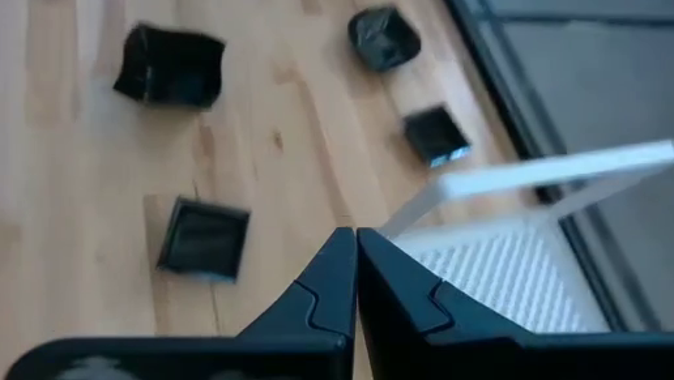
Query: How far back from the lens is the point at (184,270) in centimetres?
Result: Its depth is about 32.6 centimetres.
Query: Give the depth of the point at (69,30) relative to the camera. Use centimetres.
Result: 39.7 centimetres from the camera.
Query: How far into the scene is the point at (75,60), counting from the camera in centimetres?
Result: 38.6 centimetres, roughly.
